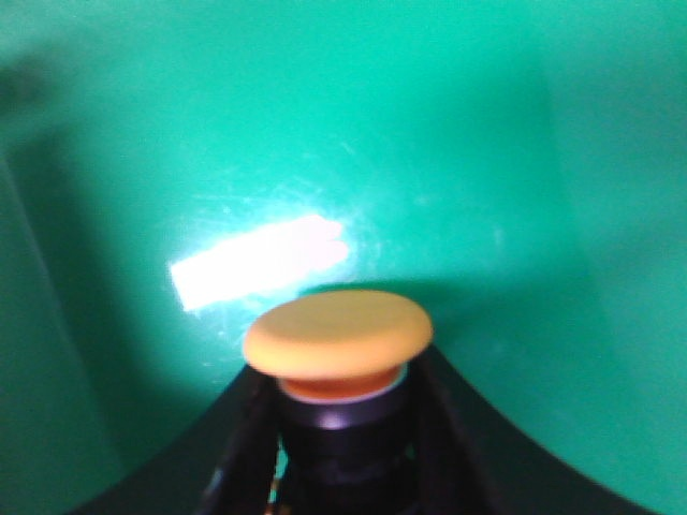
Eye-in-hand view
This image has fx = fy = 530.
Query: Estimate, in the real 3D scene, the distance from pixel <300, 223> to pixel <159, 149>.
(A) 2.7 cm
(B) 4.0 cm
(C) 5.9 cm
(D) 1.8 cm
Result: (B)
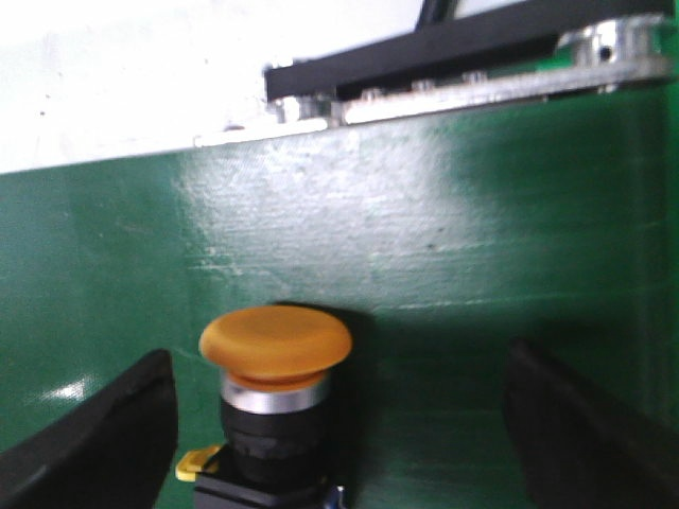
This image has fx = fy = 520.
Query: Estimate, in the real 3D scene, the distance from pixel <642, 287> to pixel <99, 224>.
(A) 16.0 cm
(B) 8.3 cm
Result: (A)
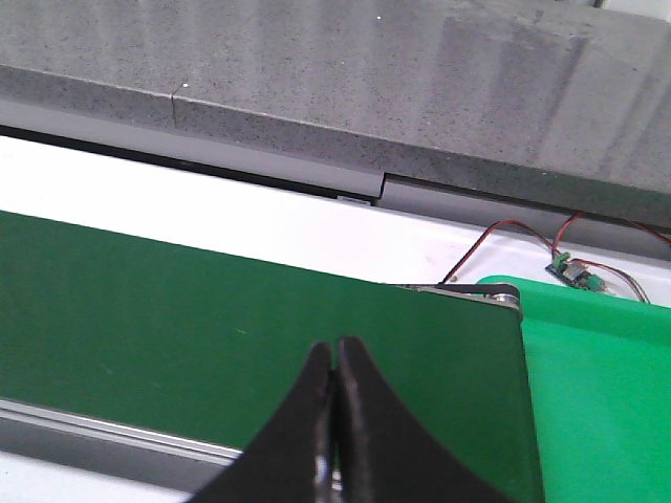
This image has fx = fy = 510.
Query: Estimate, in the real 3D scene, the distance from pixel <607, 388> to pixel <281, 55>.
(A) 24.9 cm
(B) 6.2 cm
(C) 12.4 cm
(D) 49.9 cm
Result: (D)
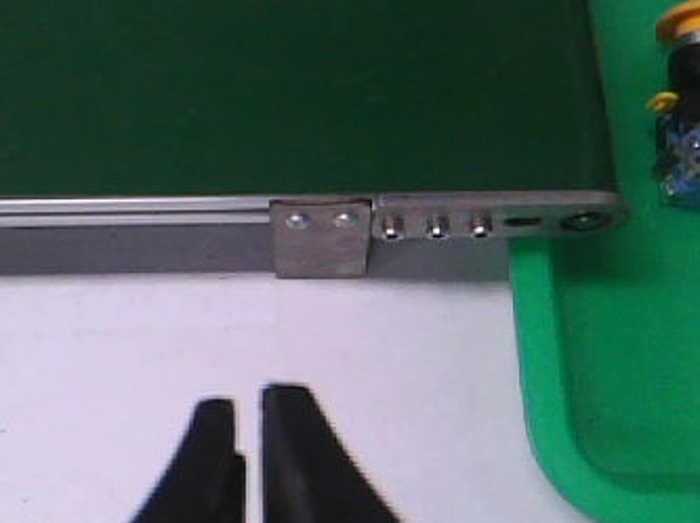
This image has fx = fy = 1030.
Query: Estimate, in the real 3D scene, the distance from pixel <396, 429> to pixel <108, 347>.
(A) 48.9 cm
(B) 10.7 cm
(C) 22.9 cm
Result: (B)
